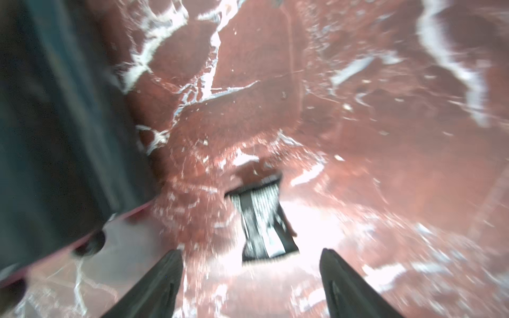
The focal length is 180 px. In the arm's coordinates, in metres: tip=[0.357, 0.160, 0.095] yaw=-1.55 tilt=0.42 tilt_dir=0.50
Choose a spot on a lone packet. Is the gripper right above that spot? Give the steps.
Lone packet: pixel (261, 223)
Going straight down, the gripper lands at: (263, 217)
Gap right in the picture ≈ -0.002 m
Gap up in the picture ≈ -0.005 m
Picture right, in the arm's axes = (cos(yaw), sin(yaw)) = (cos(-1.55), sin(-1.55)) = (0.021, -1.000)
Picture up, in the arm's axes = (-sin(yaw), cos(yaw)) = (1.000, 0.021)
Move = gap right × picture right + gap up × picture up = -0.002 × (0.021, -1.000) + (-0.005) × (1.000, 0.021) = (-0.005, 0.002) m
New position = tip + move = (0.357, 0.160) + (-0.005, 0.002) = (0.352, 0.162) m
Length of the move = √((-0.005)² + 0.002²) = 0.005 m
Lined up (within 0.02 m)? 0.005 < 0.02, so yes
